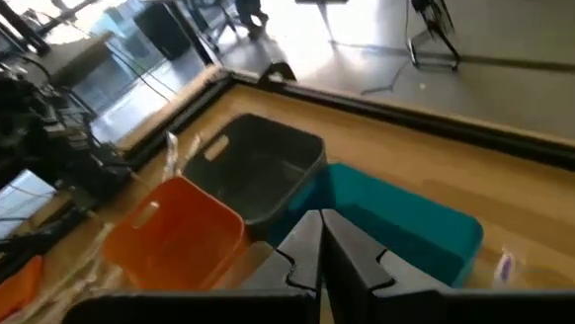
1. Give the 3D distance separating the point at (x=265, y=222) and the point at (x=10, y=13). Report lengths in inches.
About 57.6 in
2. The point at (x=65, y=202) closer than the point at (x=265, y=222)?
No
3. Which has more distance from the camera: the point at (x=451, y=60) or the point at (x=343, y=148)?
The point at (x=451, y=60)
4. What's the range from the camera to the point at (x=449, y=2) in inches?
About 88.4 in
